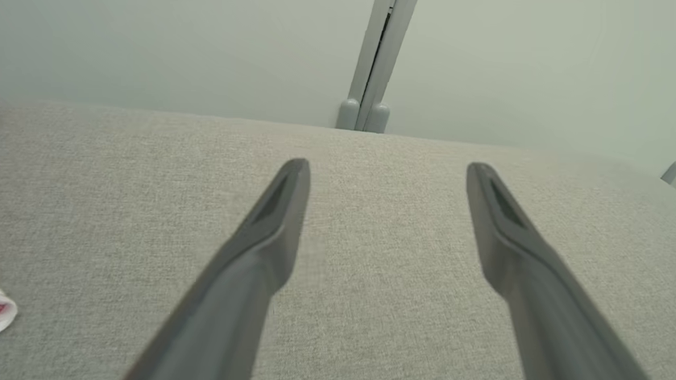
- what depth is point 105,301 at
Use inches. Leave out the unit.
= 9.0
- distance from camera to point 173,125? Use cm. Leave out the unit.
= 37.7
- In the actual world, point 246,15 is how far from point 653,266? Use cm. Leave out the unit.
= 66.4
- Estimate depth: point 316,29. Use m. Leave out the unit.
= 0.683
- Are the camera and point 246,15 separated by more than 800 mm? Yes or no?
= no
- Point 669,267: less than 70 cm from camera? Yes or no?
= yes
